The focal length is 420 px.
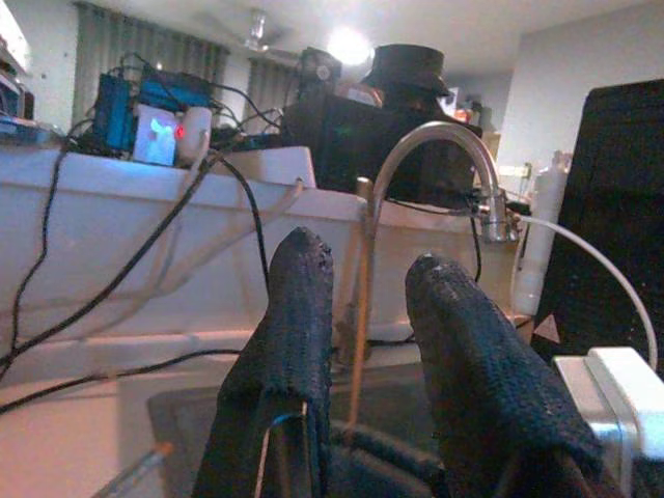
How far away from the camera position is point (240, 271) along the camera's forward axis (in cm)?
53.0

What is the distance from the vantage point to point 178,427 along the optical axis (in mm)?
403

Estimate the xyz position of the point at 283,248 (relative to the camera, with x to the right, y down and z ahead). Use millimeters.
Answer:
(-13, -1, 107)

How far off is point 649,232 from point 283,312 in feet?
2.002

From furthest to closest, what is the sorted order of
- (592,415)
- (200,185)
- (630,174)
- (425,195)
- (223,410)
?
(425,195) → (630,174) → (200,185) → (592,415) → (223,410)

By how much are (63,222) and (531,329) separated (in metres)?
0.669

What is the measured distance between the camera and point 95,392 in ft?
1.421

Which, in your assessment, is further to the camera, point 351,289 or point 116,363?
point 351,289

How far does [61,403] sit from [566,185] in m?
0.697

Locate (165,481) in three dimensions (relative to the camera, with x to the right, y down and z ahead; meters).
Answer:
(-0.136, 0.183, 0.335)

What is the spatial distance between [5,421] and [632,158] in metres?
0.757

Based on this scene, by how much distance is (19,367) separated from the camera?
16.50 inches

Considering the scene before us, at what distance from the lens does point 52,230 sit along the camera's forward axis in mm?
408

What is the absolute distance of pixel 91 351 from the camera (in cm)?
45.6

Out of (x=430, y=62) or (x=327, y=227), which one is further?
(x=430, y=62)

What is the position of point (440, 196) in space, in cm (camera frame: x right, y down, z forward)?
(17.3, -9.2, 69.6)

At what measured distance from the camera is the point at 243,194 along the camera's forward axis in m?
0.493

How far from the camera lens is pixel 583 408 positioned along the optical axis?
0.420 feet

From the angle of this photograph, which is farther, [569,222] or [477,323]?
[569,222]

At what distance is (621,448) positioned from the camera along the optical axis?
4.70 inches

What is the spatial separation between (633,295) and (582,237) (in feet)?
0.476

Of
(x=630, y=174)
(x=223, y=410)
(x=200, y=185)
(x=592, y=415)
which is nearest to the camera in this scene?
(x=223, y=410)
